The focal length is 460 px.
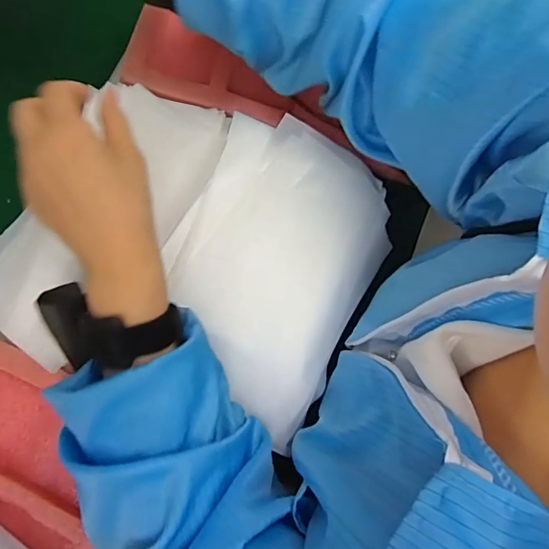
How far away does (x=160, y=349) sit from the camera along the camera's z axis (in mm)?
279

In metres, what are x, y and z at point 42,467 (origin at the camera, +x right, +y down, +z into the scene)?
(-0.184, 0.153, 0.334)

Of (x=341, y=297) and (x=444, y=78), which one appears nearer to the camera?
(x=444, y=78)

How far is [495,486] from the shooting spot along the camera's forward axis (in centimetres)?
19.4

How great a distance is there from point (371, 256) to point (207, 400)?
0.212 m

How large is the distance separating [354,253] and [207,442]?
0.221 meters

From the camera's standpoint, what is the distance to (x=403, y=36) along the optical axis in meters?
0.303

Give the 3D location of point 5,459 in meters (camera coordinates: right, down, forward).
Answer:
(-0.210, 0.145, 0.324)

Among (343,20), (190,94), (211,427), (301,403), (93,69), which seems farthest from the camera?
(93,69)

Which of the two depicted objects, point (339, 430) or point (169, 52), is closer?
point (339, 430)

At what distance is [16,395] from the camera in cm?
33.7

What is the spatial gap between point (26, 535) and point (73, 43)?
1.497ft

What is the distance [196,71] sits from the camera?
41.9 centimetres

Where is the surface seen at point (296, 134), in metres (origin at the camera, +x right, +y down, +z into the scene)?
(0.015, -0.121, 0.398)

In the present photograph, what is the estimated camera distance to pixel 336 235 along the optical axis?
428 millimetres

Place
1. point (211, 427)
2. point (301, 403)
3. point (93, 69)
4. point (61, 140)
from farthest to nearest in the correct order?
point (93, 69), point (301, 403), point (211, 427), point (61, 140)

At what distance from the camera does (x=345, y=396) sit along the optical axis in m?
0.335

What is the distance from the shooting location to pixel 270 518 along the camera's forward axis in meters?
0.274

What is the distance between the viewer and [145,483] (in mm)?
259

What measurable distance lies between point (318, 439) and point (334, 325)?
11.6 centimetres

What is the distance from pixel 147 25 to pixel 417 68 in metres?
0.255

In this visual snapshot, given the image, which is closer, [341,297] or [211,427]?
[211,427]
